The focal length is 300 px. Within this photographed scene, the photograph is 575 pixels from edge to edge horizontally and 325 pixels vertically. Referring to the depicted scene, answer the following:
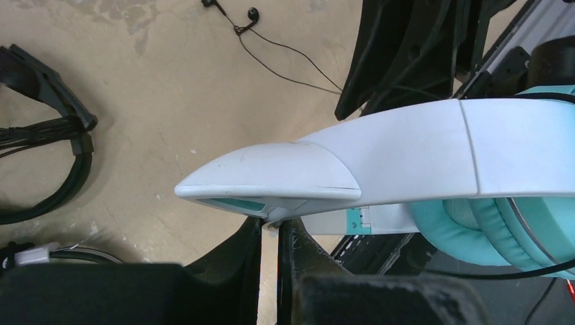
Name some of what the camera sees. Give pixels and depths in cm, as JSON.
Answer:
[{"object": "black headset", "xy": [38, 127], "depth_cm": 31.5}]

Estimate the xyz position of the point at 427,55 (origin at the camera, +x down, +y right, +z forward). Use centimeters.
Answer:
(-7.2, 9.4, 19.7)

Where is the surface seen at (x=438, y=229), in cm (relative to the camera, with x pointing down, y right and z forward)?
(4.2, 9.6, 18.7)

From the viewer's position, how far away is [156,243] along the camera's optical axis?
1.230ft

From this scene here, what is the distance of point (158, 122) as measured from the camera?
0.383 meters

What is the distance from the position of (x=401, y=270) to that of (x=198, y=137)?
1.106ft

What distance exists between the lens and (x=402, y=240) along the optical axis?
42.3 centimetres

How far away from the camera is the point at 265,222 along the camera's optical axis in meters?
0.127

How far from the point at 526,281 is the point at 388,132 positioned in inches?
21.82

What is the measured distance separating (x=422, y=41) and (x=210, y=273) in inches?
7.03

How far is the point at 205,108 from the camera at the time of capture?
0.394 metres

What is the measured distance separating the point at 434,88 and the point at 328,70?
8.94 inches

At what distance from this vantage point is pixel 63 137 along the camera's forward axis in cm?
33.5

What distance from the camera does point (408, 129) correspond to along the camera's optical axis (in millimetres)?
84

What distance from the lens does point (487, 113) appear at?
79mm

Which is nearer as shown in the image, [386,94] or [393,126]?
[393,126]

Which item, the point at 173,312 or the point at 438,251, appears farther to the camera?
the point at 438,251

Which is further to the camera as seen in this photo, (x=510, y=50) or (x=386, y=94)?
(x=510, y=50)
